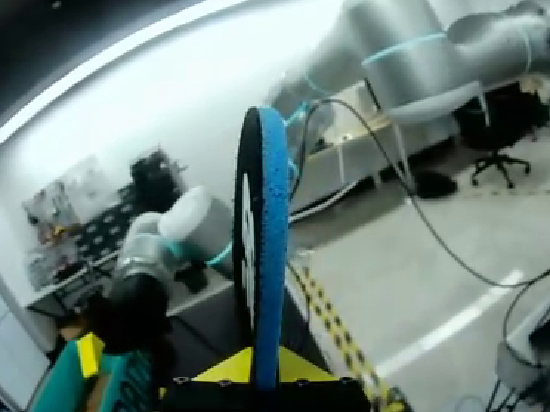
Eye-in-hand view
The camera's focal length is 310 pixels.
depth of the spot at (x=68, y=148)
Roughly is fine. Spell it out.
Two hundred eighty-five centimetres.
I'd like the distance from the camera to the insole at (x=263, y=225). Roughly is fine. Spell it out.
Eight centimetres.
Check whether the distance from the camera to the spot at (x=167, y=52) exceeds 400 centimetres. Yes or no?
No.
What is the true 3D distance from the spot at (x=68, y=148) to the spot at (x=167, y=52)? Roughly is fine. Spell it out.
One hundred forty-nine centimetres.
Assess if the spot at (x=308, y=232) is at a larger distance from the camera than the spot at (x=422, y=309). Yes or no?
Yes.
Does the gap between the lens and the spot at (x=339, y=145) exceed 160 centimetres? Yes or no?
Yes.
